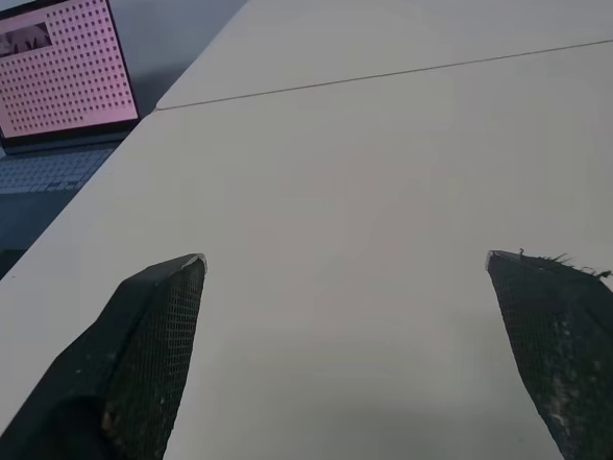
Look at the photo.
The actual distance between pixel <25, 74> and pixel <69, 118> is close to 10 cm.
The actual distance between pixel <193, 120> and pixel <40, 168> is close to 62 cm.
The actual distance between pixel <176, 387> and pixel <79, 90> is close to 75 cm.
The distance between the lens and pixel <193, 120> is 30 cm.
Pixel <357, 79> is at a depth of 27 cm.
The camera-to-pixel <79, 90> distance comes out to 68 cm.
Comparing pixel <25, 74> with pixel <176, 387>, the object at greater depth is pixel <25, 74>.
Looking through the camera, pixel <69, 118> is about 71 cm away.
